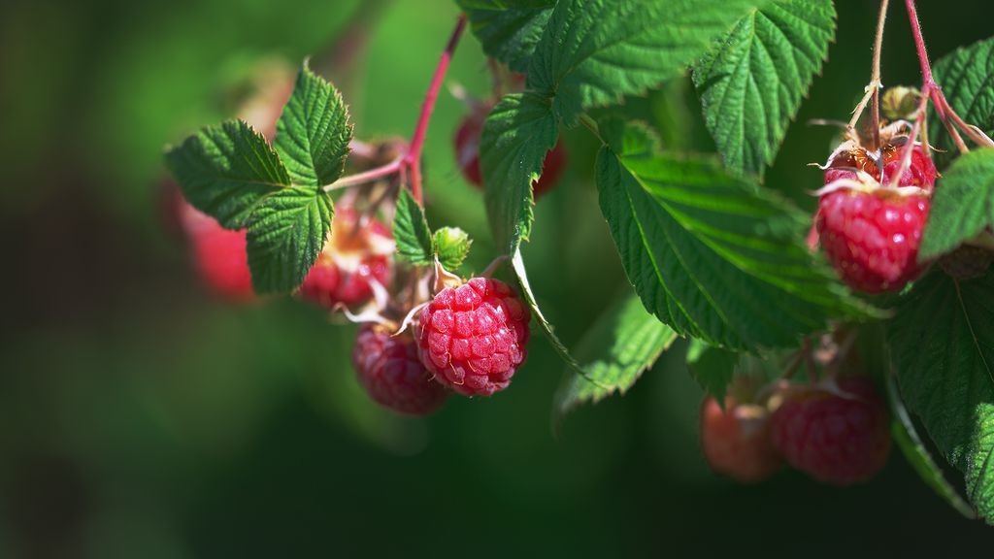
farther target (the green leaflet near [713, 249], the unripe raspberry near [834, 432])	The unripe raspberry.
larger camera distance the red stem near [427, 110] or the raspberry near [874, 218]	The red stem.
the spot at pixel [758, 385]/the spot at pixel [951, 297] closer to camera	The spot at pixel [951, 297].
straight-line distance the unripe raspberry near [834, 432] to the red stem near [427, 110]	9 cm.
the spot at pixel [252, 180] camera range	25 cm.
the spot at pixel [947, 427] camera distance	23 cm.
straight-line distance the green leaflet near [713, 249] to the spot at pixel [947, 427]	5 cm.
